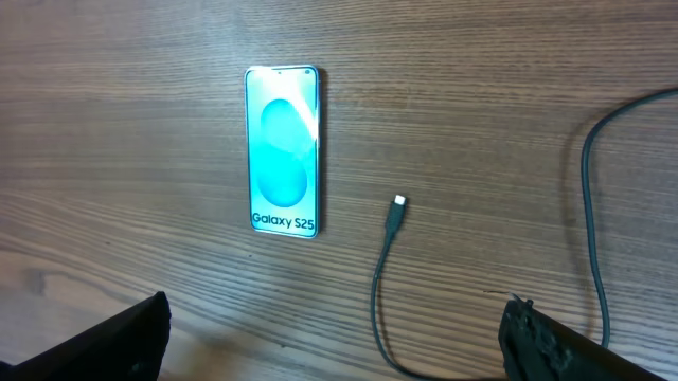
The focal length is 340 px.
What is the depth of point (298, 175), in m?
0.30
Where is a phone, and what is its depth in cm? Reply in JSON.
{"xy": [281, 86], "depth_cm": 29.0}
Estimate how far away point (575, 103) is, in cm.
22.9
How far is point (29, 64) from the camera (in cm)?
40.2
